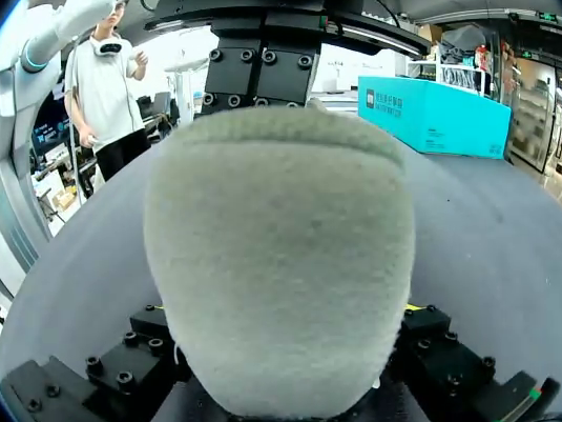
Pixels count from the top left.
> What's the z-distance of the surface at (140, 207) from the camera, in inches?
10.2 in.
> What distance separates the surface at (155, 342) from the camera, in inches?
2.4 in.
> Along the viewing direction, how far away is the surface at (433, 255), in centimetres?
14.8 cm.
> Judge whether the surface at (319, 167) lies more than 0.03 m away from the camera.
Yes.
